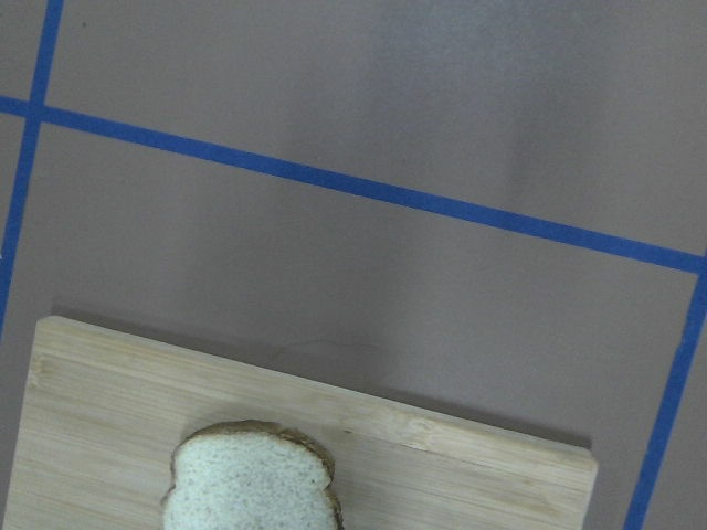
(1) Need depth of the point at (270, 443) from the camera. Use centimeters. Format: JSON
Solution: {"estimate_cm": 28.1}
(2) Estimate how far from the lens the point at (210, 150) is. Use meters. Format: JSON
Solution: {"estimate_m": 0.302}
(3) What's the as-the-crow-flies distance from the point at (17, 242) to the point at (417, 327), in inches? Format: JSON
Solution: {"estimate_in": 9.9}
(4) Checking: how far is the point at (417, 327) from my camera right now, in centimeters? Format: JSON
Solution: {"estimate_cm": 29.9}
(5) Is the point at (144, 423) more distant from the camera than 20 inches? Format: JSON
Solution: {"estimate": false}
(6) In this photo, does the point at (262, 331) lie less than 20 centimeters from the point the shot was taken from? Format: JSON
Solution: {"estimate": false}
